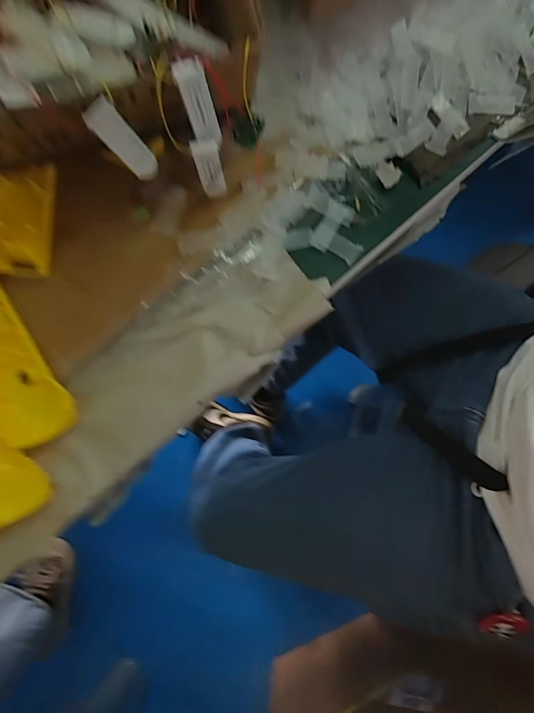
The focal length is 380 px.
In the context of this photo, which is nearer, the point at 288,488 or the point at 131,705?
the point at 288,488

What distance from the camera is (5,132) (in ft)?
0.888

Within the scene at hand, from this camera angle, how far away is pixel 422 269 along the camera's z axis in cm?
56.6

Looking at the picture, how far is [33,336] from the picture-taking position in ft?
1.102

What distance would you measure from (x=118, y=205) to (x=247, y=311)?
0.151 meters

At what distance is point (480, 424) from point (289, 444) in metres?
0.652

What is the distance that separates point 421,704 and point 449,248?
99.1cm

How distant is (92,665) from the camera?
0.935m

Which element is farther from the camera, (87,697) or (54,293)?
(87,697)

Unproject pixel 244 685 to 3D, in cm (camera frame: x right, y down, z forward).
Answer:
(-5.2, 88.0, 101.8)

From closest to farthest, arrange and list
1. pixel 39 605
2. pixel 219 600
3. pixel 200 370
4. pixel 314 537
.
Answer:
1. pixel 200 370
2. pixel 314 537
3. pixel 39 605
4. pixel 219 600

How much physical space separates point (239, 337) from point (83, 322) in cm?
13.3

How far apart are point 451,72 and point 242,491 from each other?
532mm

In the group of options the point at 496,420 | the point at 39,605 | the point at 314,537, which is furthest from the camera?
the point at 39,605

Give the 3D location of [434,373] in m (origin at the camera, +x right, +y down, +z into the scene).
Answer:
(0.232, 0.024, 0.492)

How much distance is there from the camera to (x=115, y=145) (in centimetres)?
28.0

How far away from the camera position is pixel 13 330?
33.4 cm

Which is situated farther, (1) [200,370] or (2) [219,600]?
(2) [219,600]

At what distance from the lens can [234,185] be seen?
13.91 inches

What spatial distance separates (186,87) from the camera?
0.269m

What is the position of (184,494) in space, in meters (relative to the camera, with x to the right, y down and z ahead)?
(-0.249, 0.437, 1.222)

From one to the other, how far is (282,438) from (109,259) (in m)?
0.759

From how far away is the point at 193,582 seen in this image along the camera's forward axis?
44.78 inches
